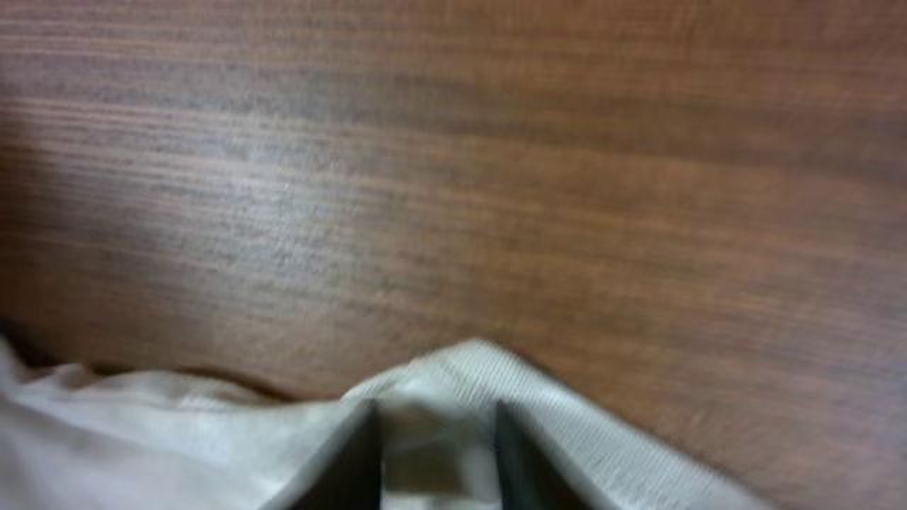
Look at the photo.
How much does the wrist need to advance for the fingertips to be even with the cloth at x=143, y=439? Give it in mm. Roughly 18 mm.
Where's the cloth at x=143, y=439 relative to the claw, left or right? Left.
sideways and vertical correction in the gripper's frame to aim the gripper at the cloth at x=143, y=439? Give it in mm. 82 mm to the left; 25 mm down.
